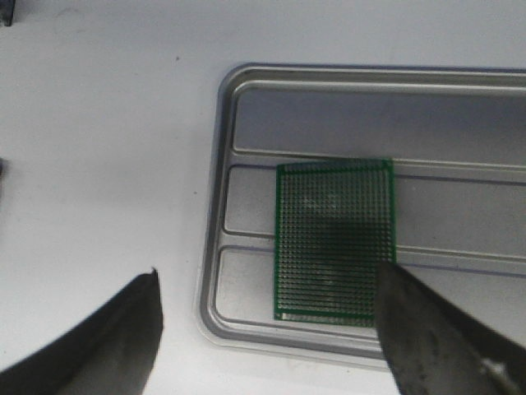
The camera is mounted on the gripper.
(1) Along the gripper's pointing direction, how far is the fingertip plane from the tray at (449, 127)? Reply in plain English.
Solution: Around 114 millimetres forward.
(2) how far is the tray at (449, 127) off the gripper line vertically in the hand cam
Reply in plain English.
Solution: Shift 26 millimetres up to line up.
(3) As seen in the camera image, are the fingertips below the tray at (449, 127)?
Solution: Yes.
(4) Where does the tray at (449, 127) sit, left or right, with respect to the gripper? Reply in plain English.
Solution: Easy: right.
